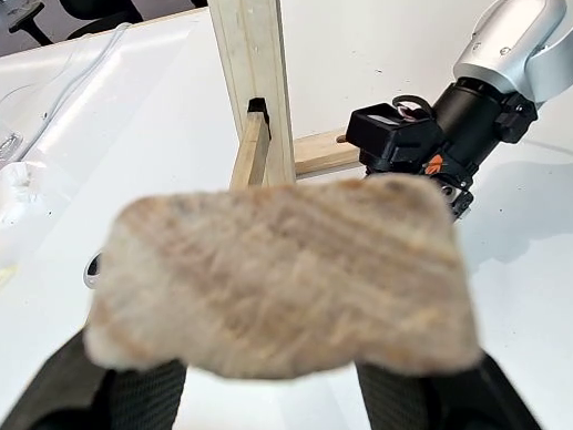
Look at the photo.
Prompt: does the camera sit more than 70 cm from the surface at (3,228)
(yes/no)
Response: no

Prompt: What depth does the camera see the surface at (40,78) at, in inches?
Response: 26.7

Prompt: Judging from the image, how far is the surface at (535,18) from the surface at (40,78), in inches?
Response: 32.1

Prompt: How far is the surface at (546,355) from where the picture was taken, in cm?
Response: 21.2

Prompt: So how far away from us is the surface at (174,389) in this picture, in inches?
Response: 3.0

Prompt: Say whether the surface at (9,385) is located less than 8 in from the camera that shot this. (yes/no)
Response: no

